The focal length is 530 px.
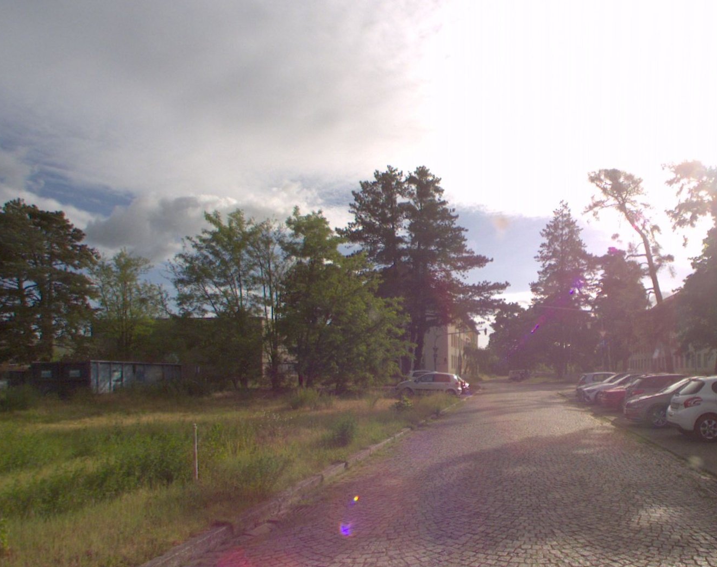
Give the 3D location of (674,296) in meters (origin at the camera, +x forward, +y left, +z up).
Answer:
(27.19, -18.02, -0.42)

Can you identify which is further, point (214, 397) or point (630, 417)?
point (214, 397)

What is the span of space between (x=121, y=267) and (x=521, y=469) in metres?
61.6

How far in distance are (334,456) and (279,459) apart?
997mm

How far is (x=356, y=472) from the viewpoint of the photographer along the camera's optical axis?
8657 mm

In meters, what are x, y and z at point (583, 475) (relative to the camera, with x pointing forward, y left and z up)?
(6.76, -3.20, -2.68)

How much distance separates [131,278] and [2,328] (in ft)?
36.2

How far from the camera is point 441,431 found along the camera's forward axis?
1348 cm

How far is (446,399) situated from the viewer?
24828 millimetres

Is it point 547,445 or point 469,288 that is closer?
point 547,445

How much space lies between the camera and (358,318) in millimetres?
28054

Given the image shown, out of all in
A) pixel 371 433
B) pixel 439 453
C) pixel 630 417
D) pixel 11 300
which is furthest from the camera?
pixel 11 300

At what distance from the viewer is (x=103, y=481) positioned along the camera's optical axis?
673cm

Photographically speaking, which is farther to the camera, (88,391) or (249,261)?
(249,261)

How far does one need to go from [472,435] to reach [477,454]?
308cm

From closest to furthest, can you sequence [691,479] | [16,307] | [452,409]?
[691,479]
[452,409]
[16,307]

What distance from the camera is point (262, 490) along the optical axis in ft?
22.0

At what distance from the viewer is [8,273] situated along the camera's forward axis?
195ft

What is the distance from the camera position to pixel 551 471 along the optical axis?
7.24 meters

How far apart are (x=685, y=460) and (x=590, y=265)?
2516 inches

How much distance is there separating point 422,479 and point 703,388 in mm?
7011

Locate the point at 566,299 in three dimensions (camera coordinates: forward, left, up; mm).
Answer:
(63682, -26531, -1625)

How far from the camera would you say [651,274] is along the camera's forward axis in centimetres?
4094
